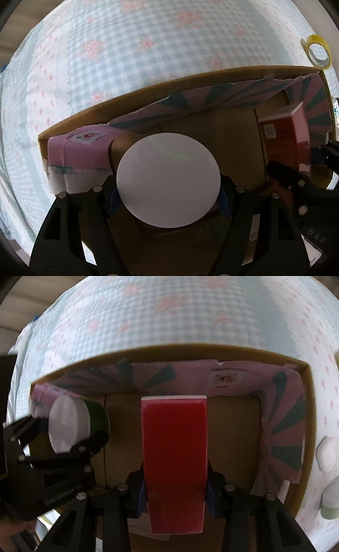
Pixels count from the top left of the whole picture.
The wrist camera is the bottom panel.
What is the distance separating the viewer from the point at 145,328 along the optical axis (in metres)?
0.19

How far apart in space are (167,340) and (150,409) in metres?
0.14

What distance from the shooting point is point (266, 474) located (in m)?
0.11

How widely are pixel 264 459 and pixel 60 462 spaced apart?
0.20 metres

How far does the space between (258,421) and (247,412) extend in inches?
0.77

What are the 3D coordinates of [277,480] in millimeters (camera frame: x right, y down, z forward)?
(94, 56, 86)

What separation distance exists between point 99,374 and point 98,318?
216 mm

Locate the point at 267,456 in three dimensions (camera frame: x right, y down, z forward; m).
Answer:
(0.104, 0.044, 0.118)

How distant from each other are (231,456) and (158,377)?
12.2 cm

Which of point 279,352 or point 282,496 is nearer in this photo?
point 282,496

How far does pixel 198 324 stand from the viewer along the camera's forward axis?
17.2 centimetres

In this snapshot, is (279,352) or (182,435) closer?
(182,435)

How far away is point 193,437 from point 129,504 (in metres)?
0.06

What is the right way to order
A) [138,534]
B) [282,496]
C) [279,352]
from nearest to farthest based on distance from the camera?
[282,496] → [138,534] → [279,352]

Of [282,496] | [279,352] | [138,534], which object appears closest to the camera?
[282,496]

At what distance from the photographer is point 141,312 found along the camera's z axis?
19.7 cm

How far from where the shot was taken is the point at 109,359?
0.10m

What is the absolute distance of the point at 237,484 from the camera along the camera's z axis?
0.480 ft

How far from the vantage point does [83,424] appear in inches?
4.83

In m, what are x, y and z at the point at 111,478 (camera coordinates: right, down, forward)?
(-0.092, 0.099, 0.189)

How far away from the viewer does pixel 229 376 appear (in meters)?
0.10

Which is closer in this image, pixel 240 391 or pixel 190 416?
pixel 190 416

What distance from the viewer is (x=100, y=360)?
0.317ft
